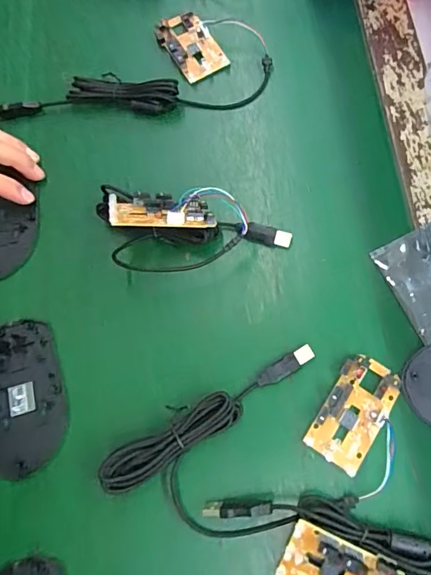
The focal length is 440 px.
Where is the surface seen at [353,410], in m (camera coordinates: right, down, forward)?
(0.110, 0.092, 0.329)

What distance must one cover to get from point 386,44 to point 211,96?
18.5cm

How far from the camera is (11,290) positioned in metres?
0.415

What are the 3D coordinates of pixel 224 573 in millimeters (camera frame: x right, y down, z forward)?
(14, 194, 330)

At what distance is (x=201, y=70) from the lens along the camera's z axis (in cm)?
43.1

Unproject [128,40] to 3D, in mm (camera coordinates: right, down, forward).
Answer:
(-78, -253, 456)

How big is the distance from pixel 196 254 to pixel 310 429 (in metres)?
0.169

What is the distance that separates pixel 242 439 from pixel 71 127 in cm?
32.2

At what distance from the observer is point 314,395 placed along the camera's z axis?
0.340 meters

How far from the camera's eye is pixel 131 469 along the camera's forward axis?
34.0 centimetres

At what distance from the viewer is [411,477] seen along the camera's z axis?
1.097 feet

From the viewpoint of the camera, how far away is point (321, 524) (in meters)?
0.306

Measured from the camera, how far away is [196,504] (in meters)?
0.341

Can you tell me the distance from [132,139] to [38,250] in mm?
129

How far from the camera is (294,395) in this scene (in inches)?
13.59

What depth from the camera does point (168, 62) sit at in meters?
0.446

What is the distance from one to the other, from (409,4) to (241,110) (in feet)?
0.737
